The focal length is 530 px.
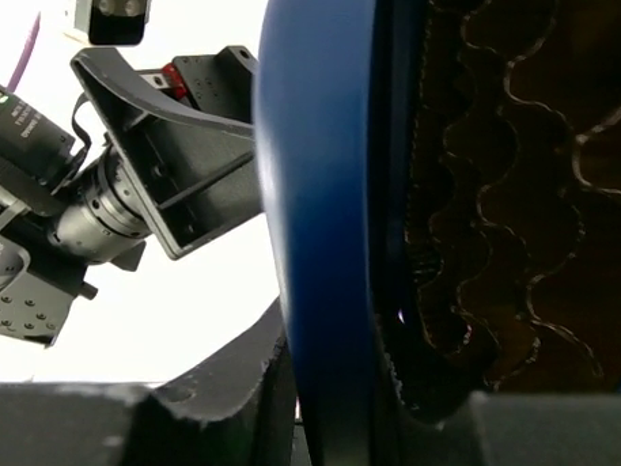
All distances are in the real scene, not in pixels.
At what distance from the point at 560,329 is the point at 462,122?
0.09 meters

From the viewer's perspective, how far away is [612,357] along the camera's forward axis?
0.402ft

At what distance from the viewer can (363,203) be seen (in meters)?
0.07

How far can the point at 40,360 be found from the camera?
0.40 meters

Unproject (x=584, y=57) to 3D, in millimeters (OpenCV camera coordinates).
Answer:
(71, -45, 132)

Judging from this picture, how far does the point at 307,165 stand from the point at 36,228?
0.32 meters

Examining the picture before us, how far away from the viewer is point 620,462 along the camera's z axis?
30 mm

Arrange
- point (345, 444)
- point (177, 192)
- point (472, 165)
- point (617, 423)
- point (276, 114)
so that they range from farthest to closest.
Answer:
point (177, 192)
point (472, 165)
point (345, 444)
point (276, 114)
point (617, 423)

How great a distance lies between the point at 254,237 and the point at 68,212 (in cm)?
48.2

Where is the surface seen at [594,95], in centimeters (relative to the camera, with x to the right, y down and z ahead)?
(7.2, -3.5, 13.0)

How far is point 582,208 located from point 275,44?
0.282ft

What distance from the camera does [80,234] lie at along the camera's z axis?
0.33 m

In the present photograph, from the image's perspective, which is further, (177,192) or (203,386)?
(177,192)

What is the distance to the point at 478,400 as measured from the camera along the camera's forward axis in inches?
1.30

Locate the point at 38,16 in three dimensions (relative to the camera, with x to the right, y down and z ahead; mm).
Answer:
(-289, -230, 574)

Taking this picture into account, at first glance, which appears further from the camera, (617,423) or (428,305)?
(428,305)

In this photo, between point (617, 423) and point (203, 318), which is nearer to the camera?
point (617, 423)

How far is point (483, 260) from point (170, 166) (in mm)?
143

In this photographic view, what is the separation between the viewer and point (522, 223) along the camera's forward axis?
0.16 metres

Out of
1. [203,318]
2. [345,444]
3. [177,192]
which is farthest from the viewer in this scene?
[203,318]

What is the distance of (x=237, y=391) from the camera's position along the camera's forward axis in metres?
0.07

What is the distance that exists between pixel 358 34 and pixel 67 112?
2.149 ft

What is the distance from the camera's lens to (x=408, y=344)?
0.308 ft
